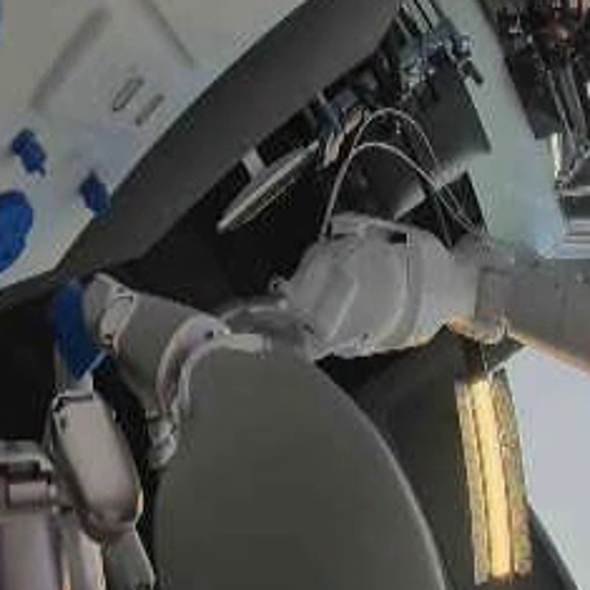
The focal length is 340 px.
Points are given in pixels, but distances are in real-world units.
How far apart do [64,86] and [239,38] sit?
14.9 cm

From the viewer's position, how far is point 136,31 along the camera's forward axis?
150mm

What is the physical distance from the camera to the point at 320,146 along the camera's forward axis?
162.5 centimetres

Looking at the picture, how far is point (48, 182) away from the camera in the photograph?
18.9 centimetres

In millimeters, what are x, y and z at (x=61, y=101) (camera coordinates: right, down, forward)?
(-106, -87, 138)

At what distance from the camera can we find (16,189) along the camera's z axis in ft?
0.525

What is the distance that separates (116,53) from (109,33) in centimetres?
1.6

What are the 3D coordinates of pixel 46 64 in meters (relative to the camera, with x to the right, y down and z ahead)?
(-0.097, -0.091, 0.115)

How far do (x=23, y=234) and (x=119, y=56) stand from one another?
4.73 inches

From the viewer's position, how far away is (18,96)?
114 mm

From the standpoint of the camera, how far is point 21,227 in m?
0.176

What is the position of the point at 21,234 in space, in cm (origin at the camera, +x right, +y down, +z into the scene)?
(-17.7, -4.5, 18.0)

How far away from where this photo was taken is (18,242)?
0.183m

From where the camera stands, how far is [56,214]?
0.765 ft

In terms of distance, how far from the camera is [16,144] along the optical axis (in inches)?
5.24
